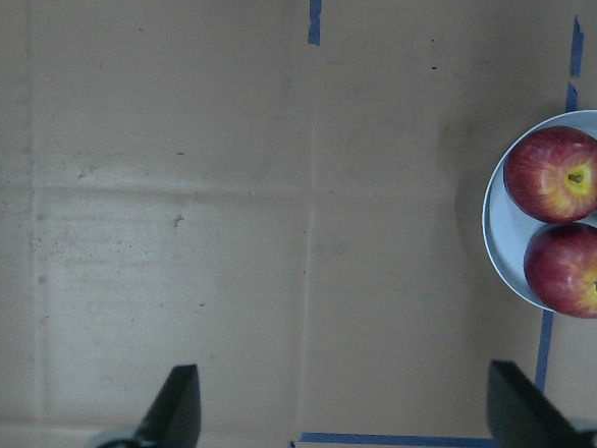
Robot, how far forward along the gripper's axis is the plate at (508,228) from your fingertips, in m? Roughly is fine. 0.27
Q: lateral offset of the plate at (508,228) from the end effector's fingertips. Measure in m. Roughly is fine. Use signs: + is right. 0.17
